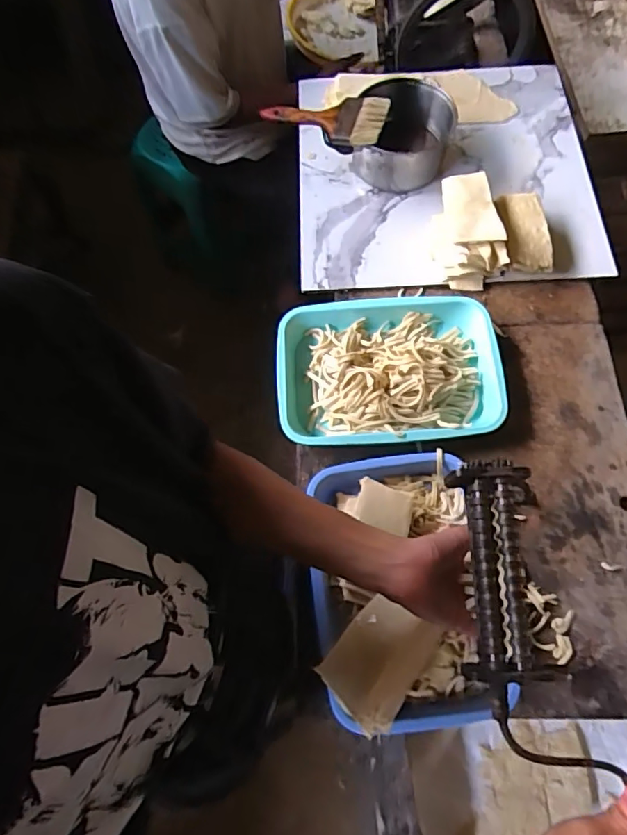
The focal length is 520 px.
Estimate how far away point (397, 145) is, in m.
0.825
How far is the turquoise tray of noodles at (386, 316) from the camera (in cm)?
75.3
